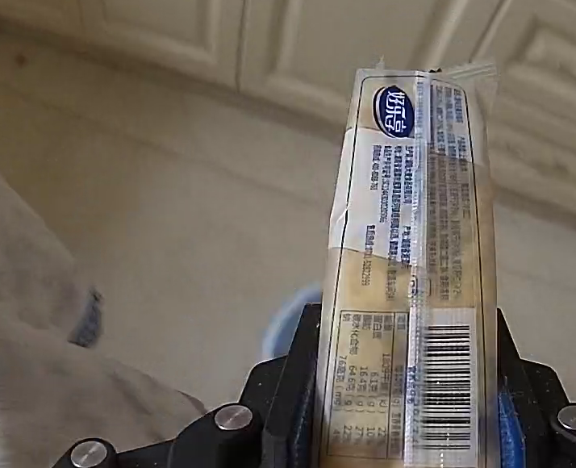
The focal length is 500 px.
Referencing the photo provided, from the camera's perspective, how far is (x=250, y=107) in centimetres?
116.0

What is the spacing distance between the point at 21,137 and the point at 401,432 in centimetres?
119.4

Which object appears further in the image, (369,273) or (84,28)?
(84,28)

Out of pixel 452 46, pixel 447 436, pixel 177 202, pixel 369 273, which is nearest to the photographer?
pixel 447 436

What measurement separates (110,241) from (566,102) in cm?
91.1

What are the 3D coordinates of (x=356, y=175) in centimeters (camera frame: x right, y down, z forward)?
(1.5, -1.3, 11.8)

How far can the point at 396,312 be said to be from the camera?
0.324ft

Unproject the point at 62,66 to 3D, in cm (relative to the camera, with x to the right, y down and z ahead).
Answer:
(-58.3, -39.8, 117.4)

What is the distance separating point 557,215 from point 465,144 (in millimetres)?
1177

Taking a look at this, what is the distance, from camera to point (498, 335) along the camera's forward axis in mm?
93

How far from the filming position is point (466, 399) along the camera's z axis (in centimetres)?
8.4

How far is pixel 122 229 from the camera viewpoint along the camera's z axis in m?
0.995

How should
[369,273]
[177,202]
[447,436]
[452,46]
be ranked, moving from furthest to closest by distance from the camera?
[177,202] > [452,46] > [369,273] > [447,436]

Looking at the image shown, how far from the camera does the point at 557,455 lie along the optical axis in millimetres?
69

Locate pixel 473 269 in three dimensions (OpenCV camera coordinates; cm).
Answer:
(3.8, 0.8, 10.1)

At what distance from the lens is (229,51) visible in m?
1.027

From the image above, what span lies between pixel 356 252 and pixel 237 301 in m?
0.861

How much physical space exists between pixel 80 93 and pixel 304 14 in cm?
58.6

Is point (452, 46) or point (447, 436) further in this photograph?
point (452, 46)

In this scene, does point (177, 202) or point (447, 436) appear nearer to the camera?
point (447, 436)

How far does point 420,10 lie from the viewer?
2.643 ft

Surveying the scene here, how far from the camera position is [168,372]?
0.877 metres

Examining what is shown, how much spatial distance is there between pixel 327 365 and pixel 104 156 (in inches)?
42.05
